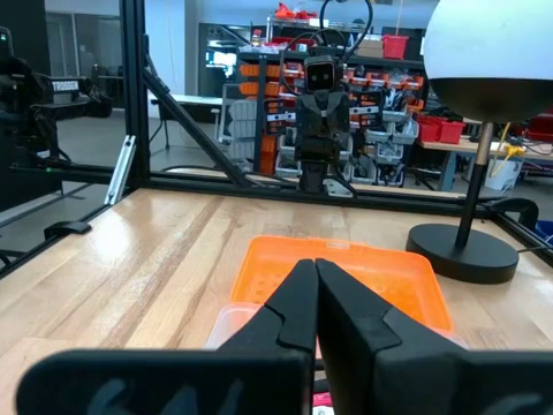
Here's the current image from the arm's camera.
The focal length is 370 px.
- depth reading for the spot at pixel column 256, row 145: 2.7 m
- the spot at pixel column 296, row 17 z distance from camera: 3.4 m
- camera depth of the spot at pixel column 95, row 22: 4.6 m
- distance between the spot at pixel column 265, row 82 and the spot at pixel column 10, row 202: 2.0 m
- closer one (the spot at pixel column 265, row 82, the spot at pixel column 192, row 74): The spot at pixel column 265, row 82
